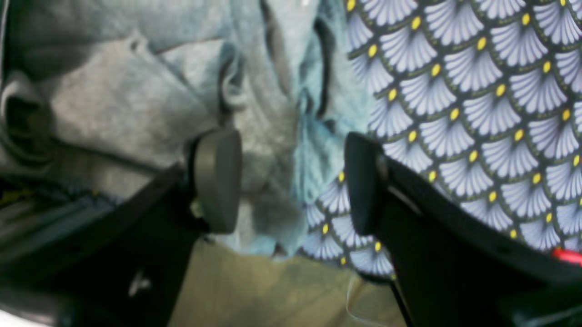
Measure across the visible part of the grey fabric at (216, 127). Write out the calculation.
True span ≈ 17.8 cm
Opposite edges: (54, 127), (365, 127)
Span in pixels = 365 - 54 = 311 px
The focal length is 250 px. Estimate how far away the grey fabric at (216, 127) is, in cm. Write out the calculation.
Distance = focal length × true span / span in pixels = 250 × 17.8 / 311 = 14.3 cm
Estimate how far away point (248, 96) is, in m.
0.140
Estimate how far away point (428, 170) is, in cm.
16.3
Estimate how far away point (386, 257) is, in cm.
18.0
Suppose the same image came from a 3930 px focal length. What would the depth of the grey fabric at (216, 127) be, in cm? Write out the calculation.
Distance = focal length × true span / span in pixels = 3930 × 17.8 / 311 = 224.9 cm
